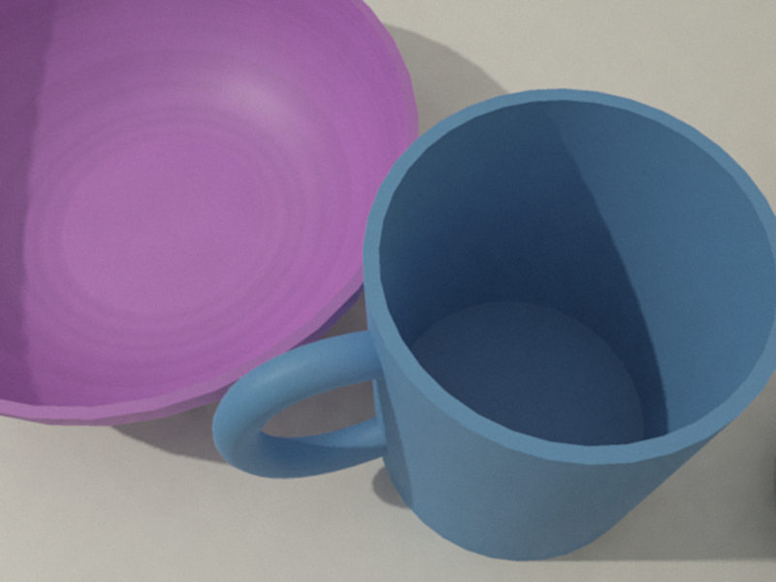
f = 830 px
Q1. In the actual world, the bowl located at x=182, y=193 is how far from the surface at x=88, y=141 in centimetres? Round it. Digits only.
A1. 4

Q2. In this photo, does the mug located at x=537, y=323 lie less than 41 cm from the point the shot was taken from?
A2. Yes.

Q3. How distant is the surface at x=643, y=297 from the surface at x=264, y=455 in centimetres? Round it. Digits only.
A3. 10

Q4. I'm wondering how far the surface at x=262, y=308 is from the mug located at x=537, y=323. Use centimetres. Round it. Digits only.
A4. 8

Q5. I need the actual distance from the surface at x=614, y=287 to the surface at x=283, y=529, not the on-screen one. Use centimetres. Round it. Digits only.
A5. 11

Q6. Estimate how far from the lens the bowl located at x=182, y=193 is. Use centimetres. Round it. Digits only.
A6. 27

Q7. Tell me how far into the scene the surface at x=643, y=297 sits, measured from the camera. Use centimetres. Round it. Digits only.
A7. 21

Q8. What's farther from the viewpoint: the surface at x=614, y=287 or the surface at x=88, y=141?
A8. surface at x=88, y=141

